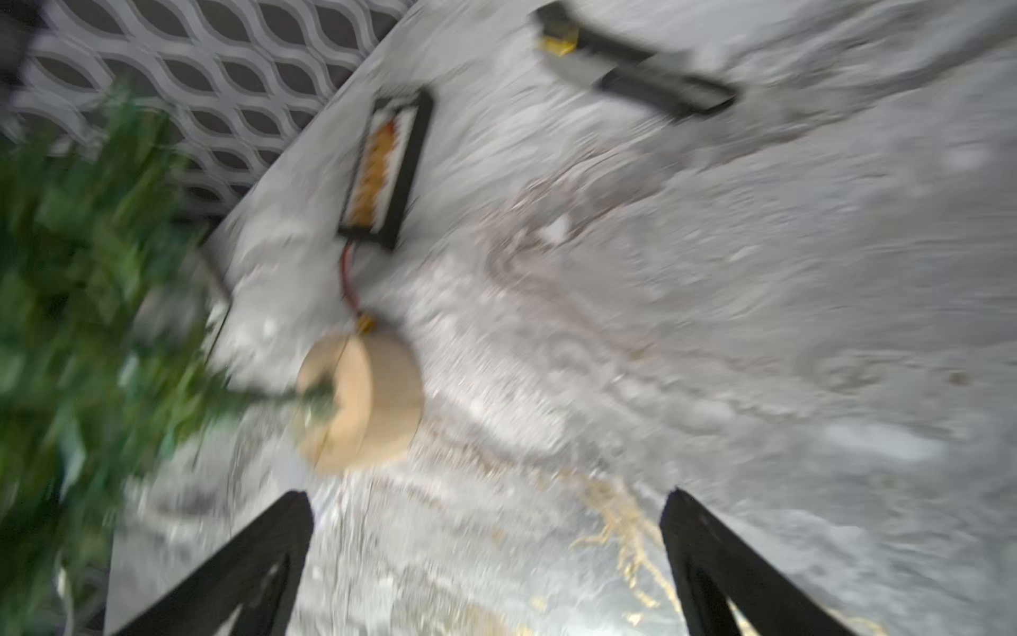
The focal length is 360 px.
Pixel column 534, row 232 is 0 mm above the table.
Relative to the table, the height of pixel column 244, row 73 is 61 mm.
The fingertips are 124 mm off the table.
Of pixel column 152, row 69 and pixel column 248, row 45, pixel column 248, row 45 is lower.
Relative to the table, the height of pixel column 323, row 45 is 18 mm.
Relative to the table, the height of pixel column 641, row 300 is 0 mm.
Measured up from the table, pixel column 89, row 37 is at 175 mm.
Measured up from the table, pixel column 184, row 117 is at 83 mm.
